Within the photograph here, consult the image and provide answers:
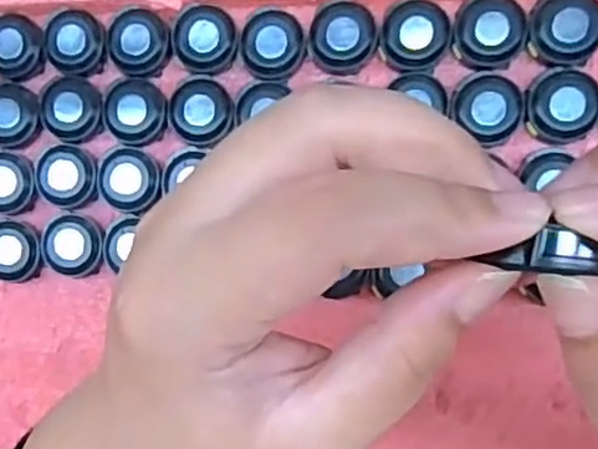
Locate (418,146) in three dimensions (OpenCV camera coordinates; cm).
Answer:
(2.2, -1.4, 15.8)

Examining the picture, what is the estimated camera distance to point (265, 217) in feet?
0.47

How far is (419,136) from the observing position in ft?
0.52

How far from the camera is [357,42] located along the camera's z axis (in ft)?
1.15

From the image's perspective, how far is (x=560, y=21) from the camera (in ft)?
1.15

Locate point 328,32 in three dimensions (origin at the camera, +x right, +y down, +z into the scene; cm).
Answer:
(1.1, -8.0, 35.1)

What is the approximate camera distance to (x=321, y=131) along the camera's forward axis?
0.15 m

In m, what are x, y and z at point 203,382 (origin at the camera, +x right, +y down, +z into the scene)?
(-0.020, 0.032, 0.152)

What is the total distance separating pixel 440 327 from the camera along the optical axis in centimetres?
16.1

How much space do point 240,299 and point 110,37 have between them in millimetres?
247

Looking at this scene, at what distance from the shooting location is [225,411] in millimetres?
157

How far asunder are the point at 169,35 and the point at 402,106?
223 millimetres

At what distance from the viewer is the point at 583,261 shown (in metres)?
0.16

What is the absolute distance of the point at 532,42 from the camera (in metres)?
0.35

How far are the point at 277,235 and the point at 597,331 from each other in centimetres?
6.7

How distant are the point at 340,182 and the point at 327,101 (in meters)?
0.02
